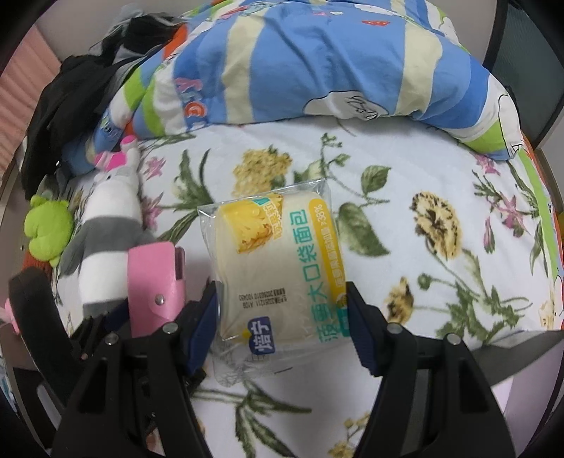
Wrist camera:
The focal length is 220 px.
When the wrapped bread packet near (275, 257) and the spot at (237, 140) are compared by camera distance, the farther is the spot at (237, 140).
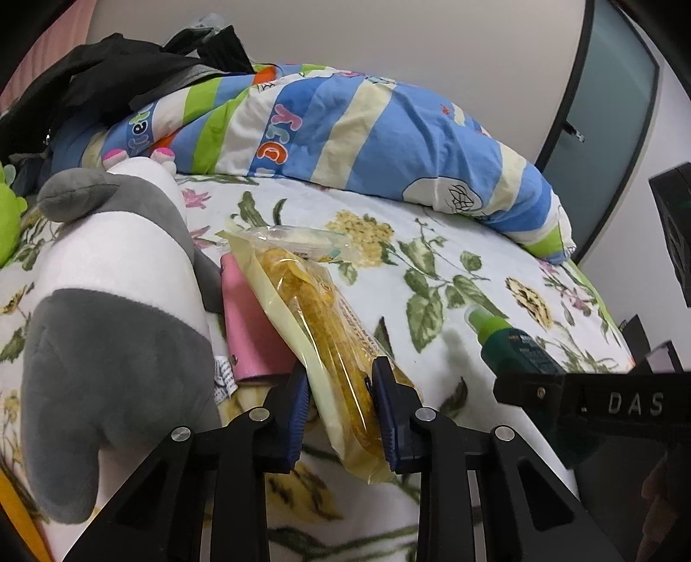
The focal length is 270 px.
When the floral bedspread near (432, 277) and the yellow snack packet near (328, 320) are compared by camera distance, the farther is the floral bedspread.
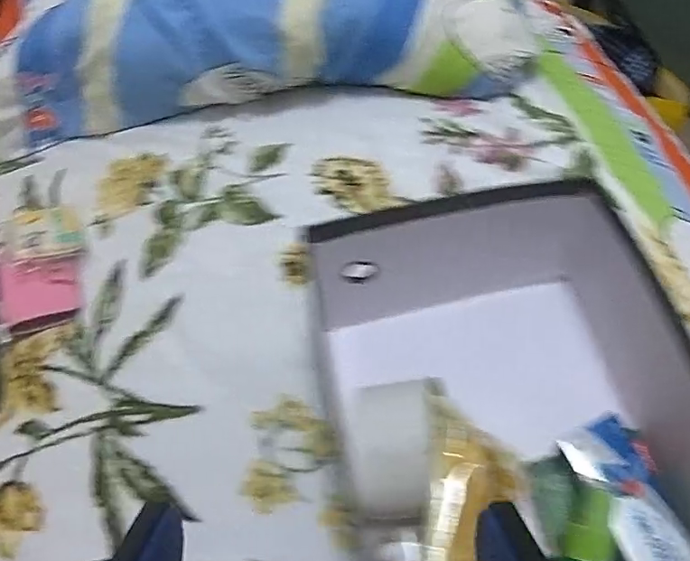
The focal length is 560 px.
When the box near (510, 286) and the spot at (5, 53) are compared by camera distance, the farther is the spot at (5, 53).
